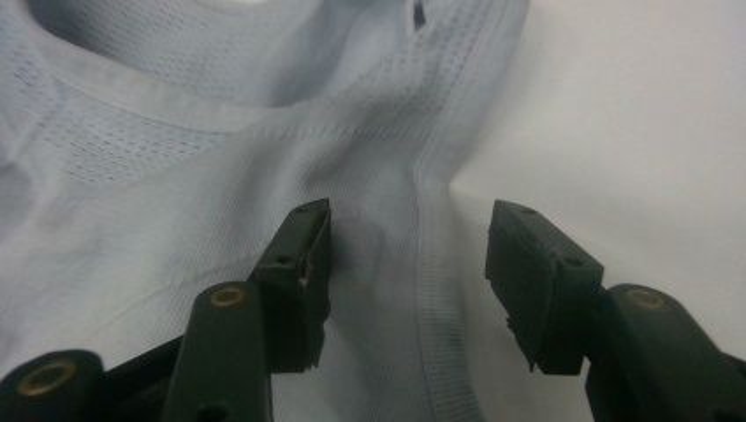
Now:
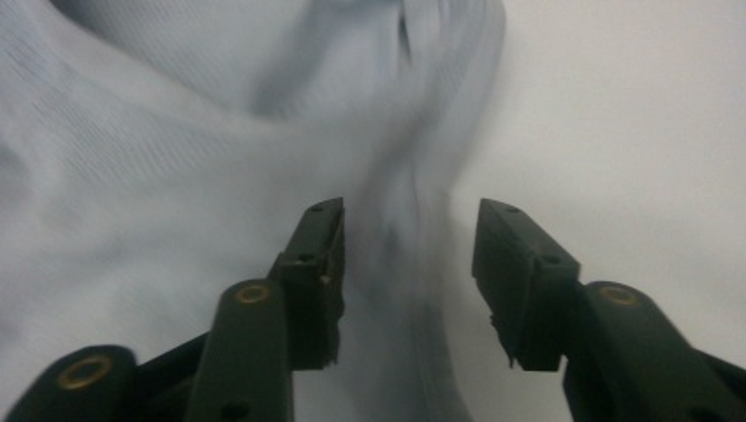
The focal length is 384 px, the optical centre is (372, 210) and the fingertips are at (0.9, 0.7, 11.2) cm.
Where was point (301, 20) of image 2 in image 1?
[315, 17]
